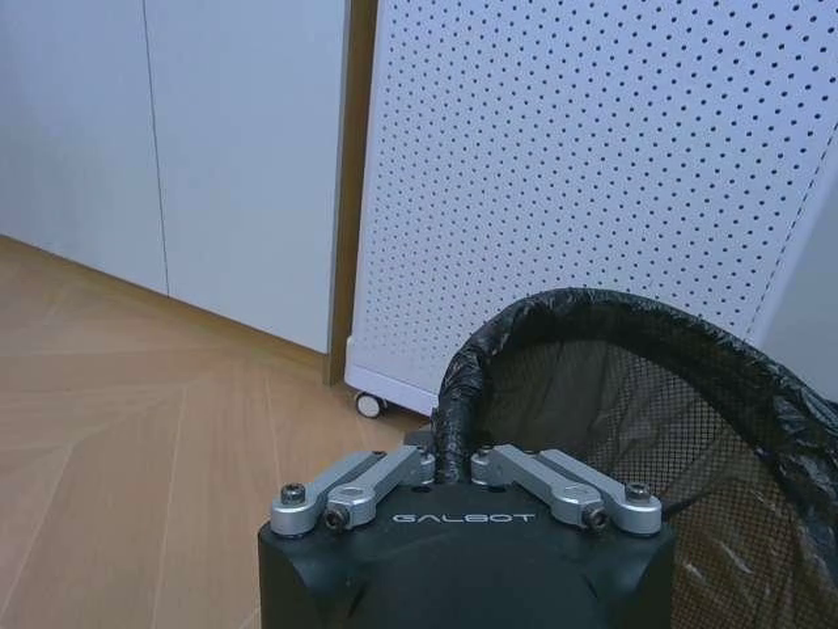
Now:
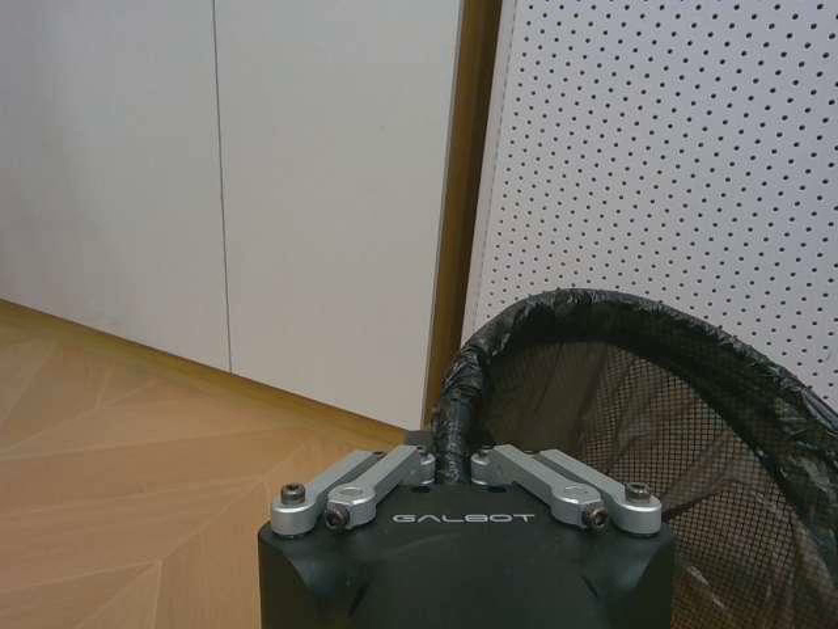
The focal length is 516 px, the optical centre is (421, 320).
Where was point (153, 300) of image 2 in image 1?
[100, 226]
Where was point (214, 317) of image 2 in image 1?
[151, 243]
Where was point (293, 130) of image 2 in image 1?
[209, 62]
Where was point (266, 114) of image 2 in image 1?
[185, 46]
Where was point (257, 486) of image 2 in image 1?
[174, 392]
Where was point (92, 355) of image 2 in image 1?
[50, 278]
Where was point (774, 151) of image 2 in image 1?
[604, 86]
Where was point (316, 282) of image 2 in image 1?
[234, 210]
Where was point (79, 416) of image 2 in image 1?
[26, 327]
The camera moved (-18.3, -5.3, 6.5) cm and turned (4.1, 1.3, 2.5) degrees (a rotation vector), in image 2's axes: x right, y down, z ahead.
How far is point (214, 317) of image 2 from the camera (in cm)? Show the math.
In image 1: (151, 243)
Lens distortion: small
Corrected for the turn = (151, 243) rotated by (-4.1, -1.3, -2.5) degrees = (136, 292)
Shift in x = 136 − 214 = -78 px
Pixels from centre = 136 − 421 = -285 px
Depth = (focal length × move right − pixels from centre × move ahead) ÷ shift = (516 × (-18.3) − (-285) × 6.5) ÷ (-78) = (-9442.8 − (-1852.5)) ÷ (-78) = -7590.3 ÷ (-78) = 97.3 cm
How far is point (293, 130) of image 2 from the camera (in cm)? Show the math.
In image 1: (209, 62)
Lens distortion: small
Corrected for the turn = (209, 62) rotated by (-4.1, -1.3, -2.5) degrees = (192, 114)
Shift in x = 192 − 293 = -101 px
Pixels from centre = 192 − 421 = -229 px
Depth = (focal length × move right − pixels from centre × move ahead) ÷ shift = (516 × (-18.3) − (-229) × 6.5) ÷ (-101) = (-9442.8 − (-1488.5)) ÷ (-101) = -7954.3 ÷ (-101) = 78.8 cm
